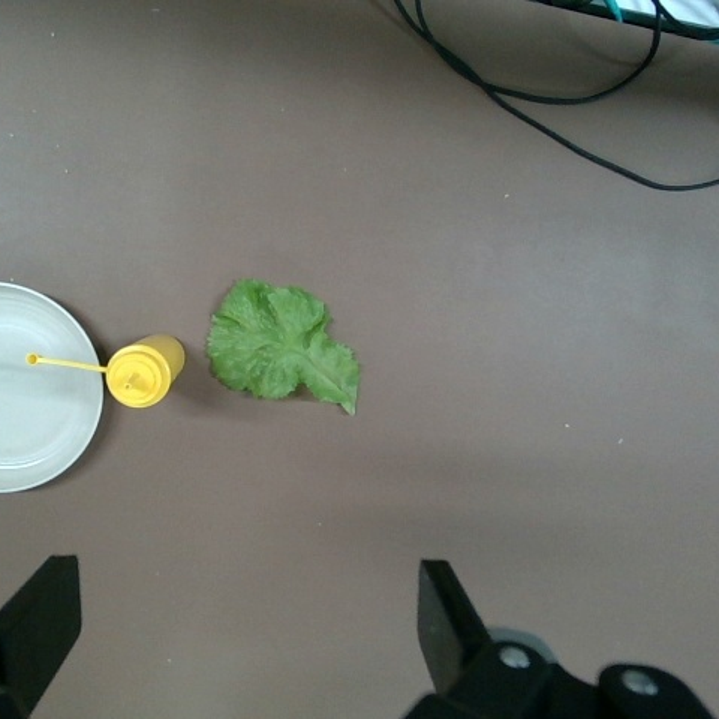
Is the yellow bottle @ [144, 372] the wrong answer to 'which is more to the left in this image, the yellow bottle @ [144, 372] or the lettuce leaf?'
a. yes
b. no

b.

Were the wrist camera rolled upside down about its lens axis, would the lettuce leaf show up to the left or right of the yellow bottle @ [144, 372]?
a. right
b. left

b.

